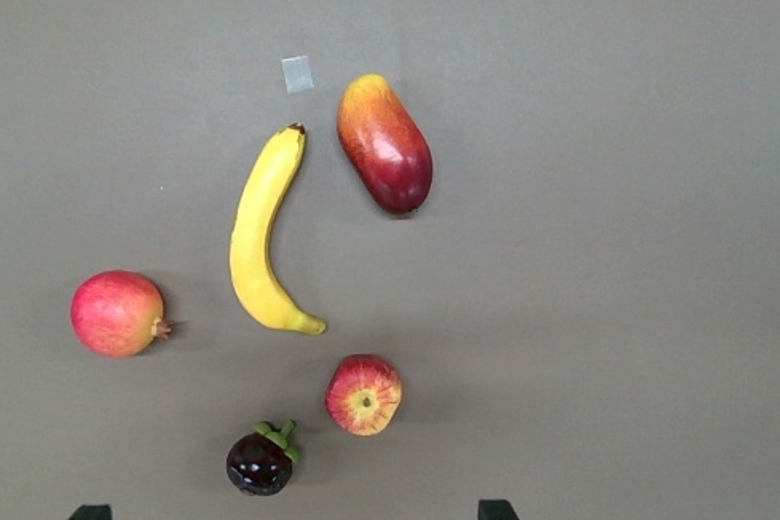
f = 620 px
Query: To slide the pink-red round fruit at <118, 311> away from the dark purple mangosteen, which way should I push it, right or left, from the camera's view?
Result: Left
Query: Measured horizontally, which is nearer the left border of the photo: the dark purple mangosteen or the oblong red-and-yellow mango?
Result: The dark purple mangosteen
Query: Suppose the banana and the oblong red-and-yellow mango switched positions. On which side of the banana would the oblong red-and-yellow mango then be, left or right?
Result: Left
Query: Drawing a vertical divider line midway between the pink-red round fruit at <118, 311> and the banana, which side of it is the pink-red round fruit at <118, 311> on, right or left?
Result: Left
